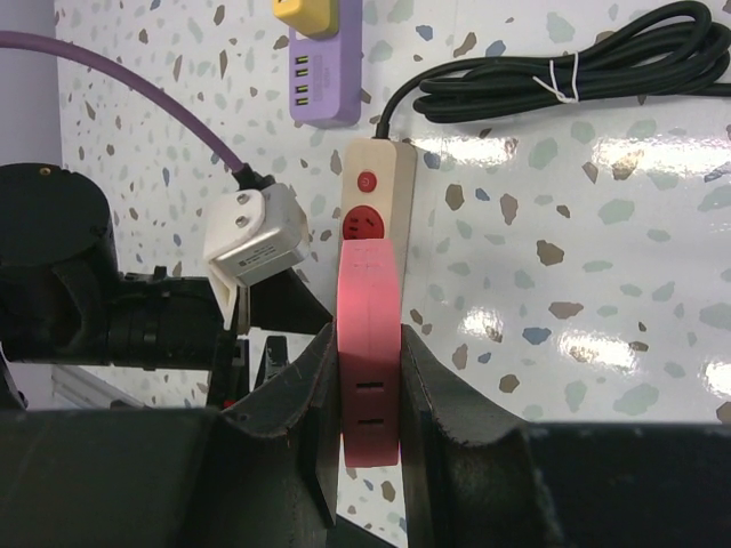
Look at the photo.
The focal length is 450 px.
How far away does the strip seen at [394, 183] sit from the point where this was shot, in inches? Maybe 12.5in.
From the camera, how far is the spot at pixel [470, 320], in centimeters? Its depth is about 33.3cm.
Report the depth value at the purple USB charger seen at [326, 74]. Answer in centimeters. Maybe 33.8cm.
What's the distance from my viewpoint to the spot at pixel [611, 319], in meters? About 0.281m from the camera.
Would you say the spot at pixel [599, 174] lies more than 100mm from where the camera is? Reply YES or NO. YES
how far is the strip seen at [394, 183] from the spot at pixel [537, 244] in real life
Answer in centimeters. Best guess: 10.6cm.
